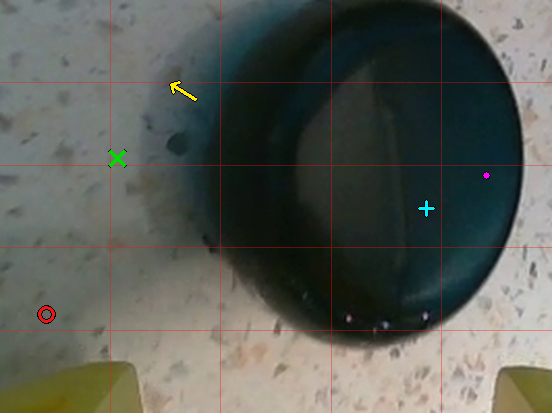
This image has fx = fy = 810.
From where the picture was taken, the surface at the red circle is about 10 centimeters away.
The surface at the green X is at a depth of 10 centimeters.
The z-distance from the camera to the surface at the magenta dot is 11 centimeters.
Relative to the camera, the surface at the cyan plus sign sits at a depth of 11 centimeters.
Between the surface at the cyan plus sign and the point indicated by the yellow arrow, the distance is 4 centimeters.
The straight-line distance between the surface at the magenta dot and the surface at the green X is 5 centimeters.
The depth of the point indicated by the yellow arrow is 11 centimeters.
